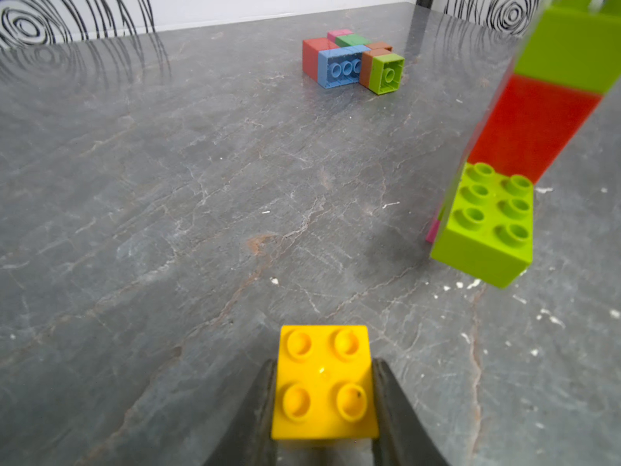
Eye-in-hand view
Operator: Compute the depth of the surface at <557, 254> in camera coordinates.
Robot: Around 0.166 m
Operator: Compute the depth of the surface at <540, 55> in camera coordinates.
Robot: Around 0.091 m
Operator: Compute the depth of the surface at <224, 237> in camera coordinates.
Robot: Around 0.170 m
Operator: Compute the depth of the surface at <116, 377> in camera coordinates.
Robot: Around 0.120 m
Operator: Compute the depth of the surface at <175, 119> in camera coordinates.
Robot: Around 0.258 m
